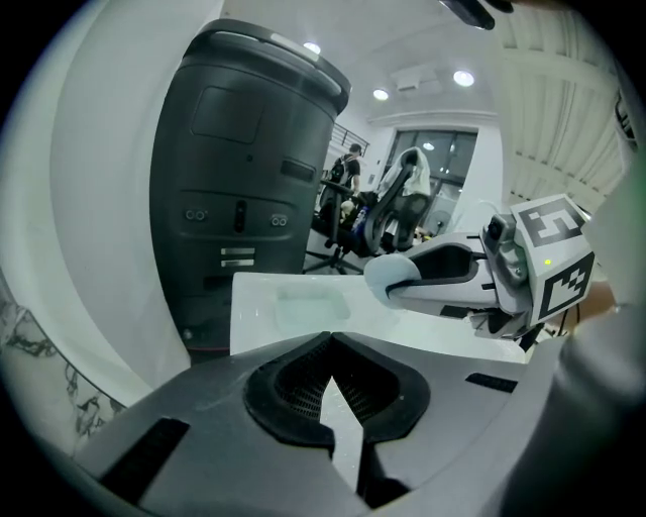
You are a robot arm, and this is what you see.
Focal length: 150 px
sensor-to-tall dark bin seen at 241,181 distance: 332 mm
the soap seen at 395,279 depth from viewpoint: 142 mm
the dish seen at 311,303 z distance from camera: 249 mm
